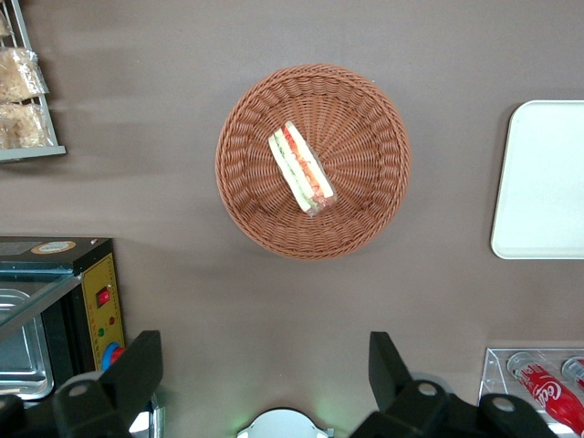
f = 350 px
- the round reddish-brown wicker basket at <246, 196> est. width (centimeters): 29
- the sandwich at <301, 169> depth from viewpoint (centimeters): 49
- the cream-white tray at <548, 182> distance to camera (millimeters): 590
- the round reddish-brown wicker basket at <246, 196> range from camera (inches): 23
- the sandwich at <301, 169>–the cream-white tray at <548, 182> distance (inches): 17
